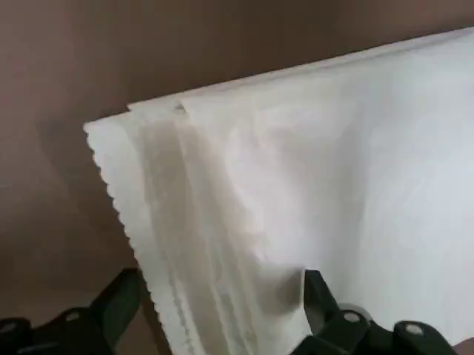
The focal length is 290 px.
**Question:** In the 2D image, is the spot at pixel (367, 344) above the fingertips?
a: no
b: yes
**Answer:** a

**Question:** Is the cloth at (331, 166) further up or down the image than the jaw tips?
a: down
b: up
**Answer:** b

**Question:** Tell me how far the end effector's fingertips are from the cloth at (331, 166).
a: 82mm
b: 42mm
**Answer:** a

